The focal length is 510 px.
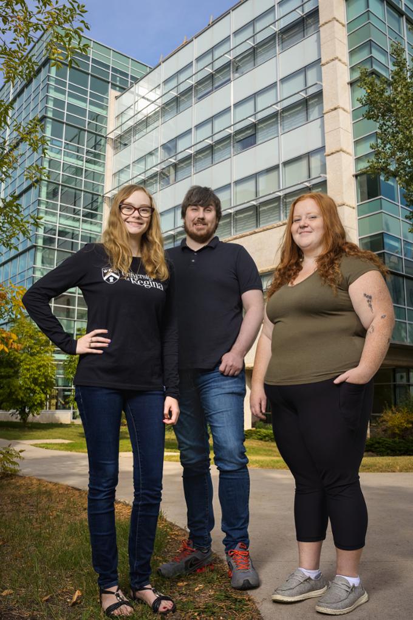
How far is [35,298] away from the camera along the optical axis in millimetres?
2762

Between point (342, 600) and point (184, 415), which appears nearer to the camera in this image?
point (342, 600)

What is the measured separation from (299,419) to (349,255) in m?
0.95

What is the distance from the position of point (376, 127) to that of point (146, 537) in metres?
20.2

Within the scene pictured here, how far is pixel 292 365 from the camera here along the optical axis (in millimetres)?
2801

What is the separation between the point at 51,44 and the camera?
5469mm

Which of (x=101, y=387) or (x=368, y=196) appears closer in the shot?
(x=101, y=387)

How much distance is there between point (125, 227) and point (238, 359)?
1069 millimetres

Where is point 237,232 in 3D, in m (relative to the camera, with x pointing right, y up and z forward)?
(1.50, 3.71, 24.31)

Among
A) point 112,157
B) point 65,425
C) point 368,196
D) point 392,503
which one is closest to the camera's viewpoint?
point 392,503

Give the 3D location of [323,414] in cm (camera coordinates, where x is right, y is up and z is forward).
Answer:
(61, -55, 266)

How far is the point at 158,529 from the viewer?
166 inches

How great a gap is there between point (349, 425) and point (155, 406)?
3.38 ft

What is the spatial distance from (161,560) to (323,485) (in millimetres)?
1407

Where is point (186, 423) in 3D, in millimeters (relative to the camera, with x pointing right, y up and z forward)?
(-129, -744, 3312)

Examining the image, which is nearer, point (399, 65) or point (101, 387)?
point (101, 387)

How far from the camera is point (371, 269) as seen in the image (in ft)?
8.95

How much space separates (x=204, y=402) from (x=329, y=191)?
61.1 feet

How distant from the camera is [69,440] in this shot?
17969 mm

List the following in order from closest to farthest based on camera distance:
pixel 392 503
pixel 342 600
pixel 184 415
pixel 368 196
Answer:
pixel 342 600 < pixel 184 415 < pixel 392 503 < pixel 368 196

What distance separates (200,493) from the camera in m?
3.38

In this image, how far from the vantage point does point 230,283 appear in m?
3.43

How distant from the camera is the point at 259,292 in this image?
11.4ft
